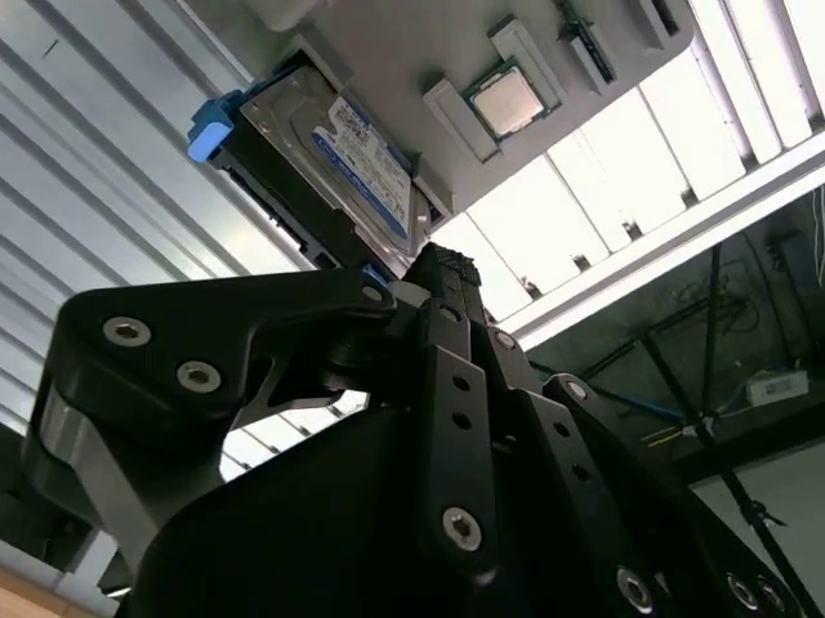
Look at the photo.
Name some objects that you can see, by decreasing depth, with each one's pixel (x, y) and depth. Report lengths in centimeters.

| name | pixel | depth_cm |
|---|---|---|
| white power adapter | [765, 389] | 145.8 |
| silver hard drive | [322, 133] | 21.4 |
| black tripod | [468, 484] | 7.1 |

